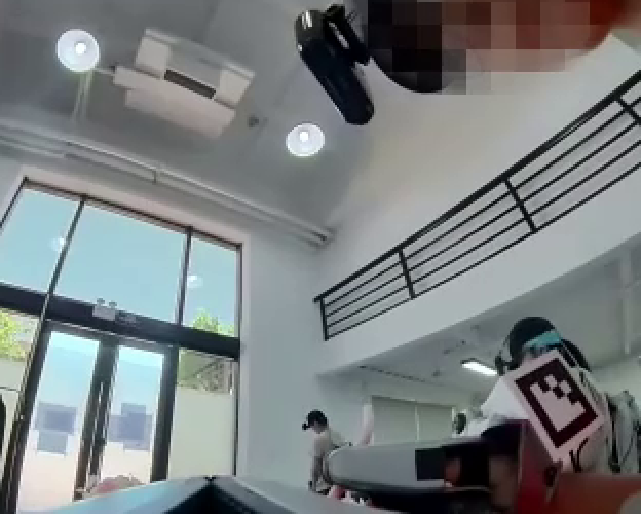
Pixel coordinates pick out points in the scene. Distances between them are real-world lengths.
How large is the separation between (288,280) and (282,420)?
2197 mm

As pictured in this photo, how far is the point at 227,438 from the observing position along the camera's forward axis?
3.183m

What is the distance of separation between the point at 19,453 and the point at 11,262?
2.202 m

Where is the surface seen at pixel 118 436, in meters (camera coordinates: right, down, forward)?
(-1.987, 1.819, 2.330)

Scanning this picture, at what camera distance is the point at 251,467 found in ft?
9.808

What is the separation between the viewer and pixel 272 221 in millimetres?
4993

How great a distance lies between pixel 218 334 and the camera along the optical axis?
3807 millimetres

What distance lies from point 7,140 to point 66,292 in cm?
222.9

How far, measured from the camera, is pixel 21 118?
296.9 centimetres

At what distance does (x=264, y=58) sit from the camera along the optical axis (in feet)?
12.966

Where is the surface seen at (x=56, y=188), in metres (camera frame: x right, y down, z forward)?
(-3.444, -1.156, 3.277)

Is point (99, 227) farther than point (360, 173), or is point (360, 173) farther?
point (360, 173)

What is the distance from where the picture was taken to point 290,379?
4.042 m

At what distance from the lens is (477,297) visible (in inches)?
126.36

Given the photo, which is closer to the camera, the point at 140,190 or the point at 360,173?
the point at 140,190

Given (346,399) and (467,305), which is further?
(346,399)

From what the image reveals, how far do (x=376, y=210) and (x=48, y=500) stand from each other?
5452 millimetres

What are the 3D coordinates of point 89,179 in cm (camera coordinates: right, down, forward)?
(-294.2, -119.7, 341.5)

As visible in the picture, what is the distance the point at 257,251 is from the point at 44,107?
3978 millimetres

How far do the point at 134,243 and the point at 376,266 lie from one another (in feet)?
10.990

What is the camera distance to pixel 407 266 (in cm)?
411.9
